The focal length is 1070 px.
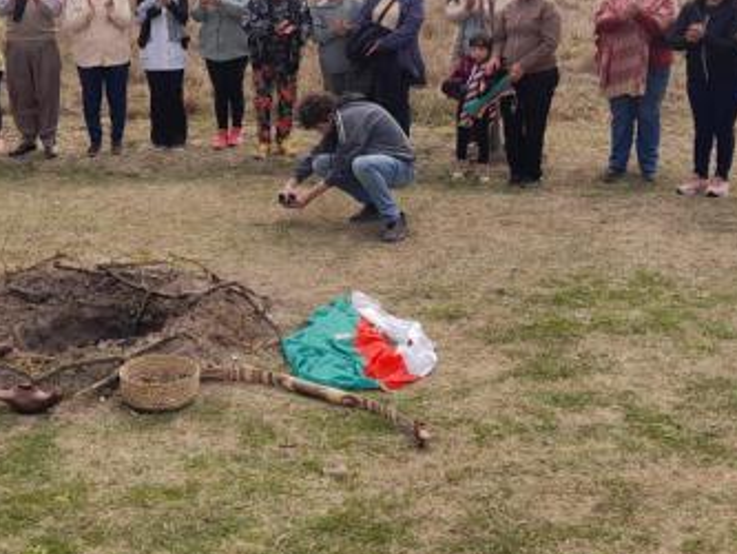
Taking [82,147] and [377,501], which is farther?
[82,147]

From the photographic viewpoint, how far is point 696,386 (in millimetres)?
4930

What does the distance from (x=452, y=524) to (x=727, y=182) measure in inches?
199

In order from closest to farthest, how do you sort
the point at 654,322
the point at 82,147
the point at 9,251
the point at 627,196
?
1. the point at 654,322
2. the point at 9,251
3. the point at 627,196
4. the point at 82,147

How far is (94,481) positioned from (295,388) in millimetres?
1069

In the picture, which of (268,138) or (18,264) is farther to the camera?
(268,138)

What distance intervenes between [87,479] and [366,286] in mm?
2503

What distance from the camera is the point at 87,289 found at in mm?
5829

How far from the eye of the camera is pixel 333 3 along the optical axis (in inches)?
334

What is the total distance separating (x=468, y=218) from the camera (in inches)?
298

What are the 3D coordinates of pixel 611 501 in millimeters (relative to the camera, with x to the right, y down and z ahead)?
(864, 793, 4017)

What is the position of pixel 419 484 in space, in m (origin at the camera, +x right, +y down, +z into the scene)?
(0.18, 0.76, 4.11)

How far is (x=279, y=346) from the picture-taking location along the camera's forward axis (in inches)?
211

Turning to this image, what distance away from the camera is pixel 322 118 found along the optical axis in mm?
6858

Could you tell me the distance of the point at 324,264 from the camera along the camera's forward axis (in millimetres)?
6624

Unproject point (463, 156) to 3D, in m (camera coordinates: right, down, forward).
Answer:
(0.79, -1.02, 8.96)

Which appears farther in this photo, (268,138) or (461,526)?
(268,138)

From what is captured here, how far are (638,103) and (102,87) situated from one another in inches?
188

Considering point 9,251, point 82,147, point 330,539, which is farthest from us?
point 82,147

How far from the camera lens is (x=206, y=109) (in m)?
11.2

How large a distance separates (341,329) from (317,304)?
699 mm

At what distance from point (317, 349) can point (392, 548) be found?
5.20 feet

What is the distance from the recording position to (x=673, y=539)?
3.79 m
